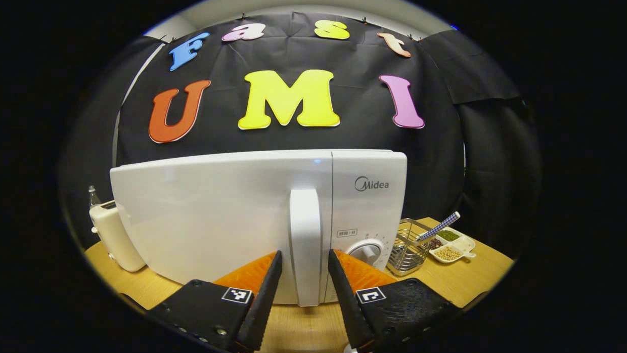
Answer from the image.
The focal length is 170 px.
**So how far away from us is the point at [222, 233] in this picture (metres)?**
About 0.122 m from the camera.

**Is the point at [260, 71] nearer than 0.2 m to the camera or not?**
nope

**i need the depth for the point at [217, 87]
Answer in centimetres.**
Its depth is about 42.0 cm.

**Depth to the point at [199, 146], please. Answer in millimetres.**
About 427 mm.

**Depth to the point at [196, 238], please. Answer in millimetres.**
Depth: 120 mm.

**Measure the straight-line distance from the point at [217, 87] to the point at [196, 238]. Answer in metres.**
About 0.577 m, straight-line.

